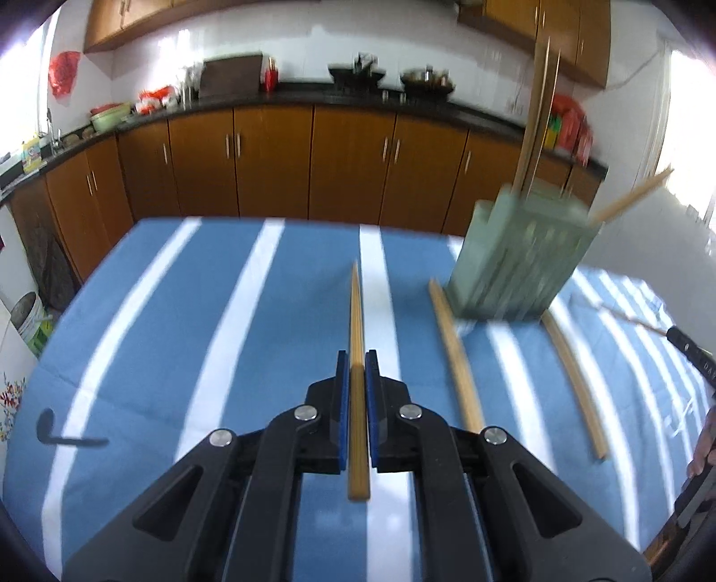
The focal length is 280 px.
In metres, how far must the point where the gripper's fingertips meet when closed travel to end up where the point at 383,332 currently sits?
0.121

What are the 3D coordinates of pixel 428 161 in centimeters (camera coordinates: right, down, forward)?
(36.4, -66.5, 125.7)

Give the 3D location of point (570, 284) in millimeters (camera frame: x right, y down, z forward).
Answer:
(361, -14, 364)

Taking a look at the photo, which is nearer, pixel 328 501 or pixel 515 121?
pixel 328 501

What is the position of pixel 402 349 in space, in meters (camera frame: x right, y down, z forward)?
(0.040, 0.050, 0.237)

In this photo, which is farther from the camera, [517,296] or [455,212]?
[455,212]

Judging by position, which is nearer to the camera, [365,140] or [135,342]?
[135,342]

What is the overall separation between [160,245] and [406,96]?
57.05 inches

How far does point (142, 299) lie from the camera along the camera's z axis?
9.17 inches

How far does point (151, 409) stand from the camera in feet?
0.507

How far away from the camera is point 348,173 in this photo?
1.284 metres

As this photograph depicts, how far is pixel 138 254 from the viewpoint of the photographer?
0.286 meters

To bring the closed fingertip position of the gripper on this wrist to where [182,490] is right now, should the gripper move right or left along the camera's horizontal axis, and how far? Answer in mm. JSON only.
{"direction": "left", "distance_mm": 40}

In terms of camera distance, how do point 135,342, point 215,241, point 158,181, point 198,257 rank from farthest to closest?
point 158,181 → point 215,241 → point 198,257 → point 135,342

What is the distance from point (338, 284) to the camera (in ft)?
0.953

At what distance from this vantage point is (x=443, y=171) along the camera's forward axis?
129.3 centimetres

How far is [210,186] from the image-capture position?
123.4cm

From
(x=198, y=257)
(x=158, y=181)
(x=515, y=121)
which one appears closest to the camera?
(x=198, y=257)

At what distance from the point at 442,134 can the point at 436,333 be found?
4.159 ft

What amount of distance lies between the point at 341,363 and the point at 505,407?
179mm

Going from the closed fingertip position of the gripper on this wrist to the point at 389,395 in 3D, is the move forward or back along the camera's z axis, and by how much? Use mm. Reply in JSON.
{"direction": "back", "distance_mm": 46}

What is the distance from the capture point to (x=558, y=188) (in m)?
1.334

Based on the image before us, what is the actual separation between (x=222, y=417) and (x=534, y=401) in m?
0.265

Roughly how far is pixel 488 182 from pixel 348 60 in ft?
3.776

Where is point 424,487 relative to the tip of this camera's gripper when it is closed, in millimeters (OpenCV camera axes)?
(15, 6, -84)

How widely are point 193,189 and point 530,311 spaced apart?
156.0 cm

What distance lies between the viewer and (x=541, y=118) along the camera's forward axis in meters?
0.120
